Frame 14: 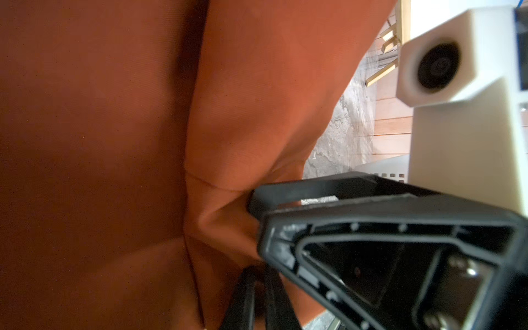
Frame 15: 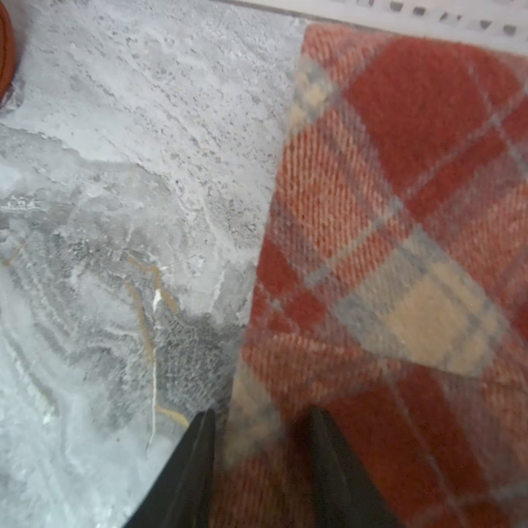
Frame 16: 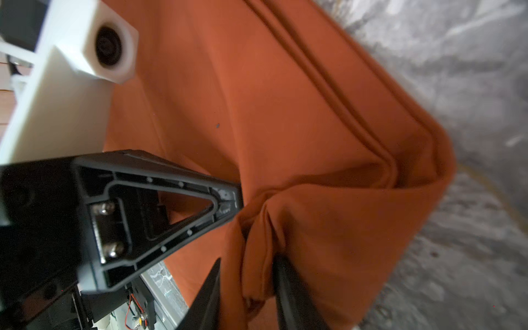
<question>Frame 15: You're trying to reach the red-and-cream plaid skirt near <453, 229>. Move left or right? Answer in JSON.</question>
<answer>{"value": "right"}</answer>
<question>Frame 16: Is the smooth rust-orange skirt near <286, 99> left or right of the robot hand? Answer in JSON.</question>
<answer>{"value": "right"}</answer>
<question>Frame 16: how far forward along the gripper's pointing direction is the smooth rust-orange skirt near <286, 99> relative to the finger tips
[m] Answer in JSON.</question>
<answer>{"value_m": 0.016}</answer>
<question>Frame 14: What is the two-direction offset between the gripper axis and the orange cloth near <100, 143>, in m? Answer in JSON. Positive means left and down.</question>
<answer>{"left_m": 0.052, "down_m": -0.068}</answer>
